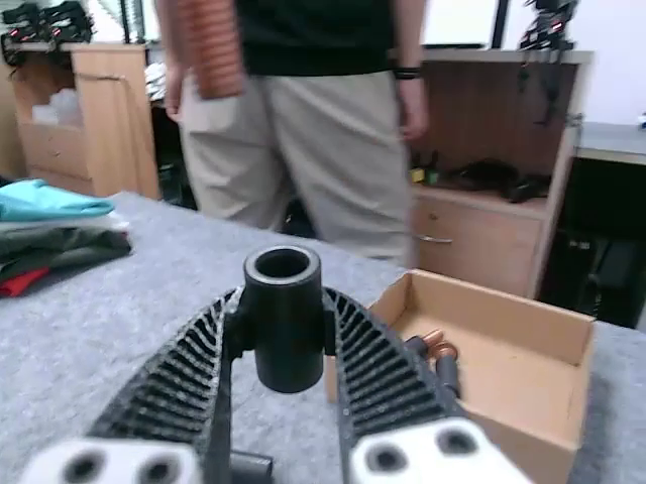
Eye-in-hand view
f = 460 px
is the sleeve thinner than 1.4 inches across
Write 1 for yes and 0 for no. 1
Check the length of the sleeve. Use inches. 1.7 inches
